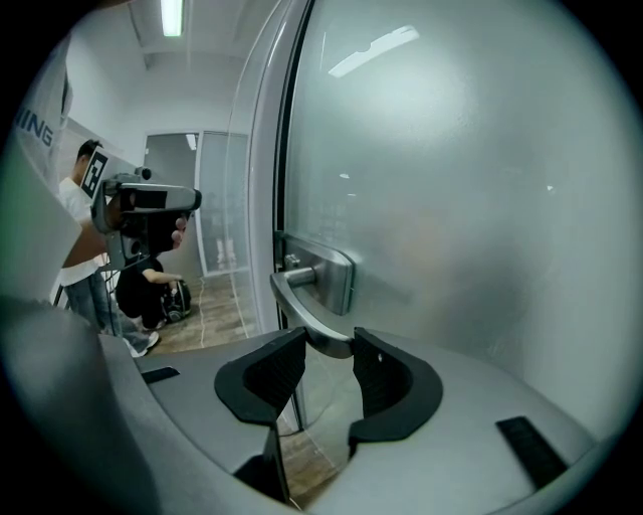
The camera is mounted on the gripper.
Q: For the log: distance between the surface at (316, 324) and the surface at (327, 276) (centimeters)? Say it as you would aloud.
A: seven centimetres
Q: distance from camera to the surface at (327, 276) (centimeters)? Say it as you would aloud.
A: seventeen centimetres
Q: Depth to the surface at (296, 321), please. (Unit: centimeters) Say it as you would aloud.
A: eleven centimetres
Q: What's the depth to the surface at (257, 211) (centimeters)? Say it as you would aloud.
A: twenty-four centimetres
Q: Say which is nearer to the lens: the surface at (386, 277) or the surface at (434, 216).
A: the surface at (434, 216)
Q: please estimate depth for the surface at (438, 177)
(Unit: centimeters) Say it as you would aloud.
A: eight centimetres
